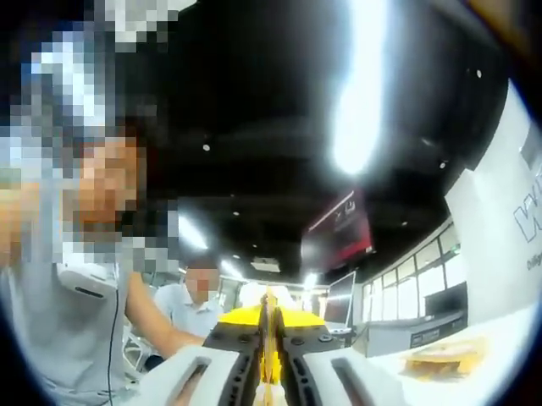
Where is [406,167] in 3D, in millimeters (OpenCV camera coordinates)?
(2015, -814, 2091)

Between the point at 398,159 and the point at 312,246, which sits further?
the point at 398,159

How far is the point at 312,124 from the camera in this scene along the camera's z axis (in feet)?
6.112

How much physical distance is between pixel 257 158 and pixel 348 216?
71.39 inches

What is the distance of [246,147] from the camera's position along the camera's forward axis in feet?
7.276

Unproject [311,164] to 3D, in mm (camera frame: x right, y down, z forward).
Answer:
(504, -766, 2336)

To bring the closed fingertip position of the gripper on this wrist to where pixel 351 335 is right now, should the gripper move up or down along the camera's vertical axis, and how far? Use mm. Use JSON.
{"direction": "down", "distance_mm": 508}

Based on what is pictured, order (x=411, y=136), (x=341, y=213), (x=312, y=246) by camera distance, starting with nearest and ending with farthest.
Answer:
(x=341, y=213) < (x=312, y=246) < (x=411, y=136)

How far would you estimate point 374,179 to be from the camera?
2421 mm

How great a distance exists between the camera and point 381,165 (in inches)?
86.15

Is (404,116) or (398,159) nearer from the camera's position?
(404,116)

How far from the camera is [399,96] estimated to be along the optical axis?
1.283 metres

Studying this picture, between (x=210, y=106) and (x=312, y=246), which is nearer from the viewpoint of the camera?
(x=312, y=246)

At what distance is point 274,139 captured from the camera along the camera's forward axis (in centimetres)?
208.9

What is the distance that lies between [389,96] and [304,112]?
1.062m

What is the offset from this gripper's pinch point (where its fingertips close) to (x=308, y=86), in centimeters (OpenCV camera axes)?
(34.8, -145.9, 134.0)

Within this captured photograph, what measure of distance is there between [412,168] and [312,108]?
1814mm

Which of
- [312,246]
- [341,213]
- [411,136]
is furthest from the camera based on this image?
[411,136]

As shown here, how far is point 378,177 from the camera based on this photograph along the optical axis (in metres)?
2.378

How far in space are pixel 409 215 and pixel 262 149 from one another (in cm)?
307.4

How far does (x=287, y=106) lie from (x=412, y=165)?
2.031 metres

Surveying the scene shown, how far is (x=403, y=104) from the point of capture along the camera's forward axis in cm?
135.6

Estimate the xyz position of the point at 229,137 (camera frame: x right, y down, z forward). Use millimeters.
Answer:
(-576, -1078, 2099)

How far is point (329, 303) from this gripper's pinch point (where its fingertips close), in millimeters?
955

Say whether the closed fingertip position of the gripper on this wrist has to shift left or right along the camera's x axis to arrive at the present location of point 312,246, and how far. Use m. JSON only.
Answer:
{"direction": "right", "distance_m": 0.246}

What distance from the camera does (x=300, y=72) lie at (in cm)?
132.6

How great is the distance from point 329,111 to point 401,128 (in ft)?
3.307
